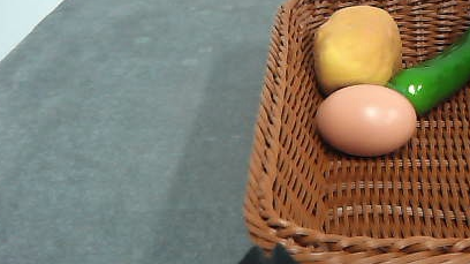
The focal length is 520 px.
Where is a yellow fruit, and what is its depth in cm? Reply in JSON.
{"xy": [357, 47], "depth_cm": 34.2}
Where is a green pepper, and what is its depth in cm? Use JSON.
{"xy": [437, 77], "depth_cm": 34.7}
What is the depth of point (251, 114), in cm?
40.1
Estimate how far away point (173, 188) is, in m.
0.333
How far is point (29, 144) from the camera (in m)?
0.388
